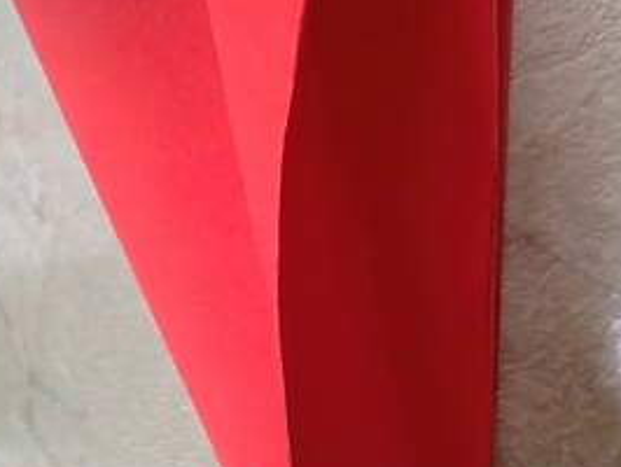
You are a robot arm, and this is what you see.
Determine whether the spot at pixel (17, 379) or the paper seen at (388, 143) is closer to the camera.
Answer:
the paper seen at (388, 143)
How far would I have to move to get from the paper seen at (388, 143) to the spot at pixel (122, 225) in a straight line in centimetres? No need to be exact.
Answer:
7 cm
Identify the one closer to the camera: the spot at pixel (222, 5) or the spot at pixel (122, 225).
Answer:
the spot at pixel (222, 5)
How far does the camera sit from the spot at pixel (559, 17) in centimetres? No need to be exact.
Answer:
8 cm
Estimate, in the real 3D scene, the distance from the spot at pixel (559, 17) to the spot at pixel (222, 5). Report lengths in centimetres. No need to be exact.
Answer:
4 cm
So which is further, the spot at pixel (117, 419) or the spot at pixel (477, 465)?
Answer:
the spot at pixel (117, 419)
Find the real distance, not the image one, between the spot at pixel (117, 419) and the spot at pixel (526, 220). Report lengths in centimetres. No need to be exact.
Answer:
11 cm
Depth estimate for the spot at pixel (526, 220), please. Report lengths in centimetres. No need to be exact.
Answer:
8 cm
